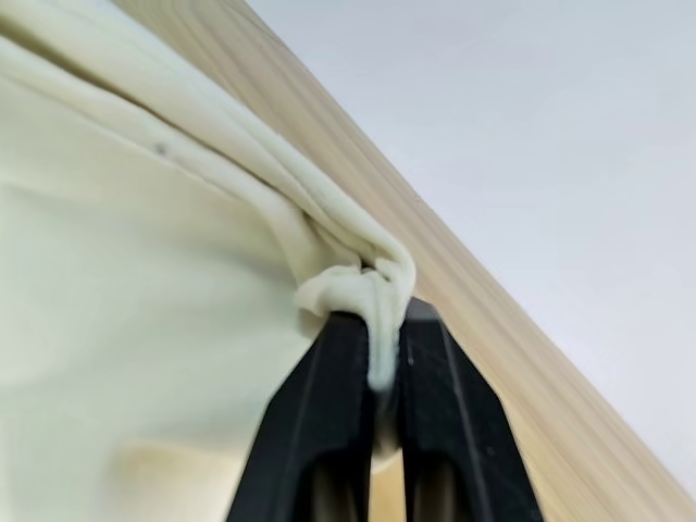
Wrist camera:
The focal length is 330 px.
If I drew a straight line from the surface at column 8, row 220 to the surface at column 546, row 258, how long would it be?
531 mm.
Between the surface at column 8, row 220 and the surface at column 291, row 224, which is at greater depth?
The surface at column 8, row 220.
which is nearer, the surface at column 405, row 273 or the surface at column 16, row 343
The surface at column 405, row 273.
What distance separates the surface at column 297, row 368 from the camera?
62 mm.
Distance from camera: which is greater, the surface at column 546, row 258 or the surface at column 53, row 384?
The surface at column 546, row 258.
Work out how far the surface at column 297, row 368 is from the surface at column 16, row 343.
148 mm.
The surface at column 405, row 273 from the surface at column 53, row 384, distance?
160 mm.
